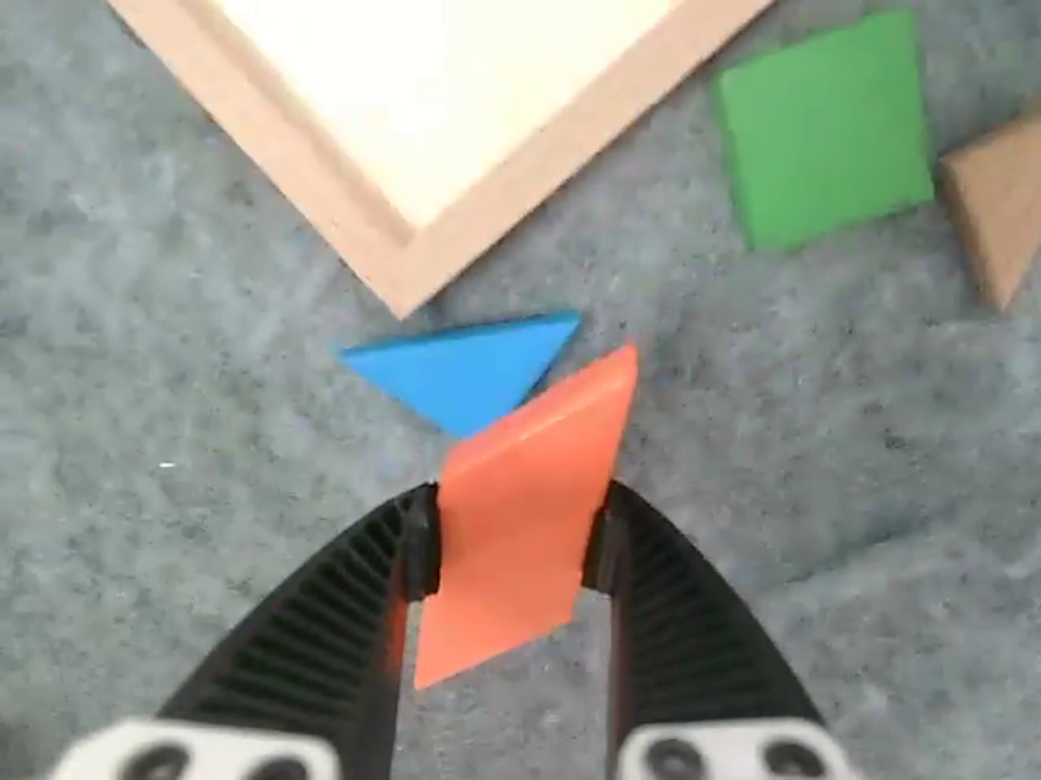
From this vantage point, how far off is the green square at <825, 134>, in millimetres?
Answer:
138 millimetres
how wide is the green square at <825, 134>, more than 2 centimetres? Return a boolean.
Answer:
true
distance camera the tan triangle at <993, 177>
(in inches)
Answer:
5.7 inches
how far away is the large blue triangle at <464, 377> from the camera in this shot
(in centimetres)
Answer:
14.9 centimetres
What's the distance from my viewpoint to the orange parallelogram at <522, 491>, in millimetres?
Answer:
118 millimetres
